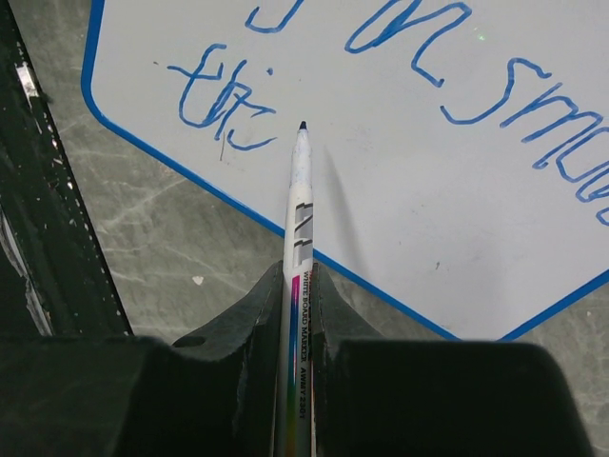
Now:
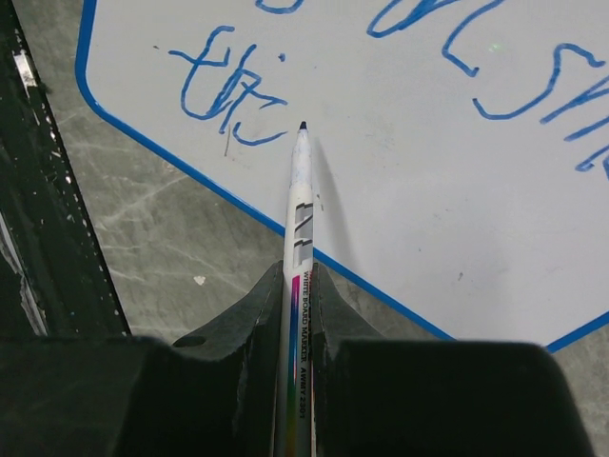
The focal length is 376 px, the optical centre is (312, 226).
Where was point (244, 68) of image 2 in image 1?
[236, 81]
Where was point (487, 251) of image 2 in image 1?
[460, 243]
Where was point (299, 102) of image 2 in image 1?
[287, 110]
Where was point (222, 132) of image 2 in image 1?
[217, 139]
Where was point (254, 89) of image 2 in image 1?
[246, 100]
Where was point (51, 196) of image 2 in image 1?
[54, 202]
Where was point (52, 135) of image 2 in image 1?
[54, 143]
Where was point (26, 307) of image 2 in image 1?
[31, 308]
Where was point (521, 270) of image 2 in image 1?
[492, 259]
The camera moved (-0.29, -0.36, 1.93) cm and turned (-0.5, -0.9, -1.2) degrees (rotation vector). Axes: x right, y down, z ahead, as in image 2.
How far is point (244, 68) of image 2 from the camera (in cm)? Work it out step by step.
In image 1: (236, 81)
Lens distortion: small
With the camera's turn undone = (236, 81) rotated by (0.5, 0.9, 1.2) degrees = (245, 76)
Disparity in y = 76 - 68 = 8 px, too small to triangulate
Depth by eye: about 17.4 cm
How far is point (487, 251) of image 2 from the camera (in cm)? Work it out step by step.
In image 1: (460, 243)
Lens distortion: small
With the camera's turn undone = (460, 243) rotated by (0.5, 0.9, 1.2) degrees = (466, 243)
Disparity in x = 466 - 487 = -21 px
Pixels from centre = 466 - 312 = 154 px
Depth = (focal length * move right - pixels from centre * move ahead) / disparity = (376 * (-0.29) - 154 * 1.93) / (-21) = (-109.04 - 297.22) / (-21) = -406.26 / (-21) = 19.3 cm
